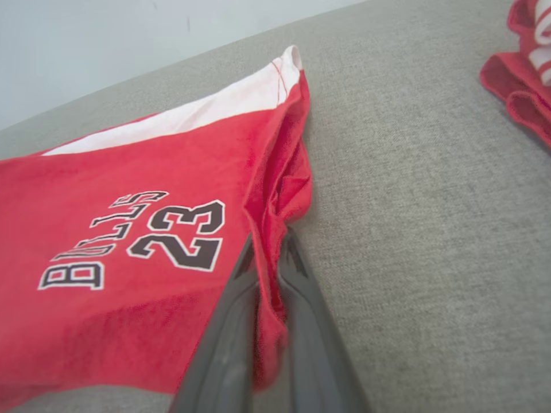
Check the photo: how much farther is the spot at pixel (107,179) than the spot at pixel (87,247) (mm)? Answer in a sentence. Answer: Along the optical axis, the spot at pixel (107,179) is offset behind the spot at pixel (87,247) by 35 mm.
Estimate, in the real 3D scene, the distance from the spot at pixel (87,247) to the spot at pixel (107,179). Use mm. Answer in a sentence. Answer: Going straight from the spot at pixel (87,247) to the spot at pixel (107,179) covers 49 mm.
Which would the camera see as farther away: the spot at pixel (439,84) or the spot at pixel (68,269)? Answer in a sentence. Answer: Seen from the camera, of the spot at pixel (439,84) and the spot at pixel (68,269) the further one is the spot at pixel (439,84).
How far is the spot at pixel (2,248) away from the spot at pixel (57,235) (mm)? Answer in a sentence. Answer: The 3D distance between the spot at pixel (2,248) and the spot at pixel (57,235) comes to 38 mm.
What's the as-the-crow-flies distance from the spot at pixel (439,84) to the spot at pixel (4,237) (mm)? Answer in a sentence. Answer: The distance of the spot at pixel (439,84) from the spot at pixel (4,237) is about 251 mm.
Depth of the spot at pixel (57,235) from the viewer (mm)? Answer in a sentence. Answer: Looking through the camera, the spot at pixel (57,235) is about 141 mm away.
